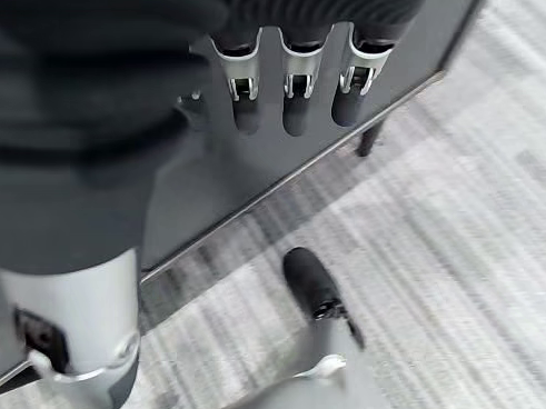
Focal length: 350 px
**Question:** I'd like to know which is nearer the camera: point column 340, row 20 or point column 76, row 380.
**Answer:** Point column 340, row 20 is nearer the lens.

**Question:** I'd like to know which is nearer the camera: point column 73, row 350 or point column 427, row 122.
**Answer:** Point column 73, row 350 is nearer the lens.

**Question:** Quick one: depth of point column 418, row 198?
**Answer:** Roughly 59.8 cm.

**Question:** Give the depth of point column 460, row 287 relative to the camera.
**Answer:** It's roughly 55.0 cm from the lens.

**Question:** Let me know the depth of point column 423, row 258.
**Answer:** 57.0 cm, roughly.

